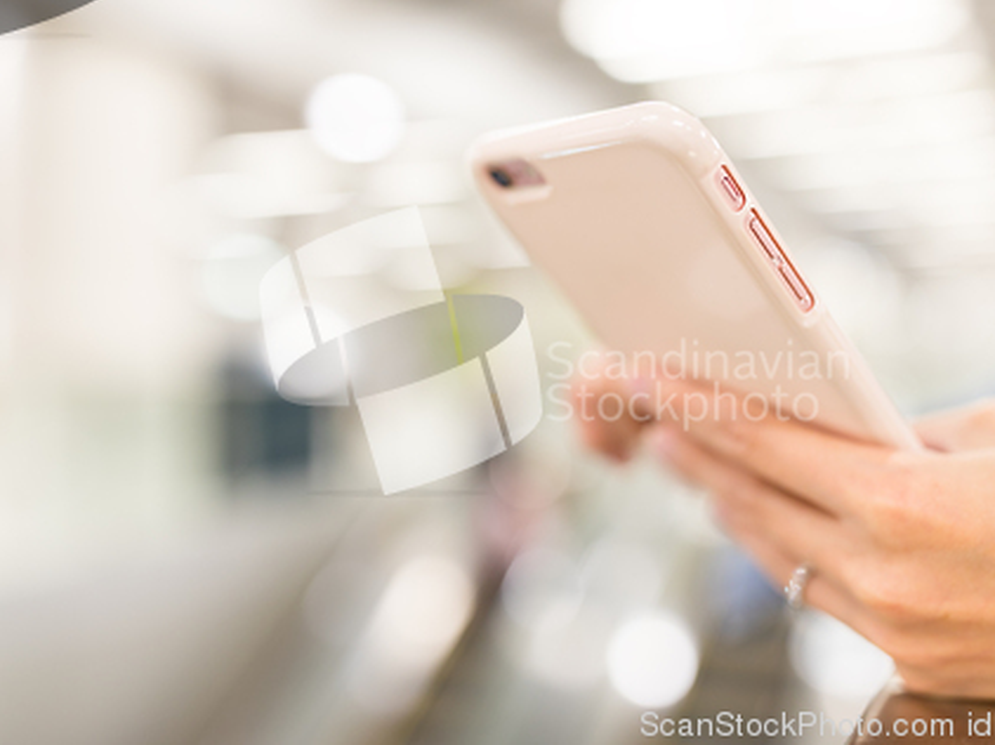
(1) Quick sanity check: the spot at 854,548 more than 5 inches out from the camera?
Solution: yep
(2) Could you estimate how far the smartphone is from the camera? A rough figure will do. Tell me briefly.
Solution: 9 inches, roughly.
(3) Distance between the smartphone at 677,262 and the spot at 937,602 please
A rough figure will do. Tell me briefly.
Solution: Close to 4 inches.
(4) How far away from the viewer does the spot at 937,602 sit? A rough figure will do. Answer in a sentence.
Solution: I'd say 9 inches.
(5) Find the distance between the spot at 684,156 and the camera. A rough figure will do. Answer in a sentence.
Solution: That's 8 inches.
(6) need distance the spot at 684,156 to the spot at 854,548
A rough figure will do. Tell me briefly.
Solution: approx 4 inches
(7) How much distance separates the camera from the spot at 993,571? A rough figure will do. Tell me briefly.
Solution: Looks like 9 inches.
